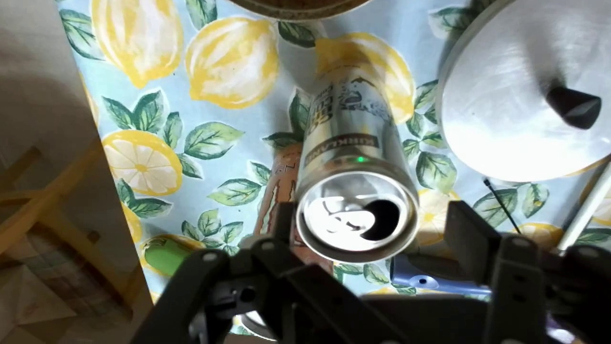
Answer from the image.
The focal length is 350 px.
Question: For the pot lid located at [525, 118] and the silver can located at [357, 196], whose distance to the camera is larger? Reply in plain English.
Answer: When the pot lid located at [525, 118] and the silver can located at [357, 196] are compared by camera distance, the farther is the pot lid.

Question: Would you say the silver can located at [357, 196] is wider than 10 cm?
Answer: no

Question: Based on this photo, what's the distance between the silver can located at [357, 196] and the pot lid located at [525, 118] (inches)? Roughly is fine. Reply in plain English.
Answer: The Euclidean distance from the silver can located at [357, 196] to the pot lid located at [525, 118] measures 7 in.

